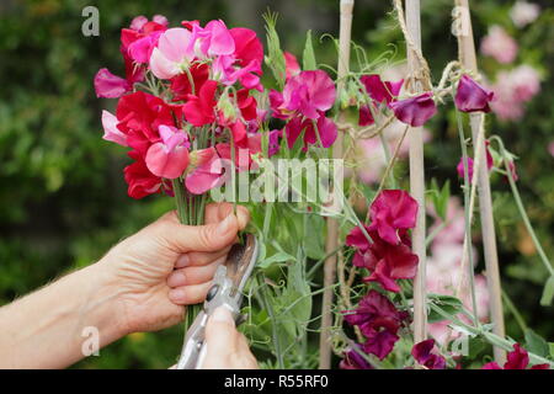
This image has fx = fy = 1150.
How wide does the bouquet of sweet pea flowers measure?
180 mm
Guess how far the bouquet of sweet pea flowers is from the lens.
1013 mm
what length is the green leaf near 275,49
74 mm
